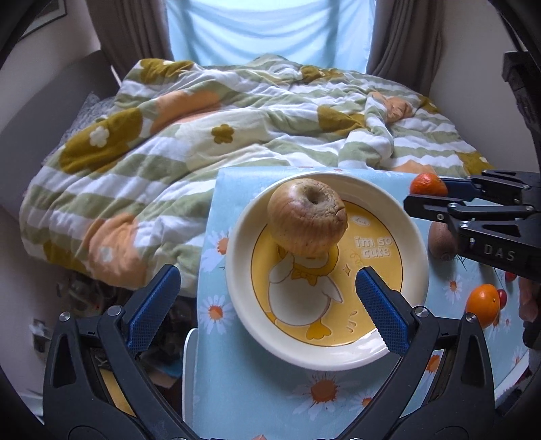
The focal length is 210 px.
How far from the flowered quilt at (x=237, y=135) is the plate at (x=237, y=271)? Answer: It comes to 476 millimetres.
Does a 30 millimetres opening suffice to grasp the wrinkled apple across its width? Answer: Nope.
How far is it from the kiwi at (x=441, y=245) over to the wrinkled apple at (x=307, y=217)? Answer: I'd say 175 millimetres.
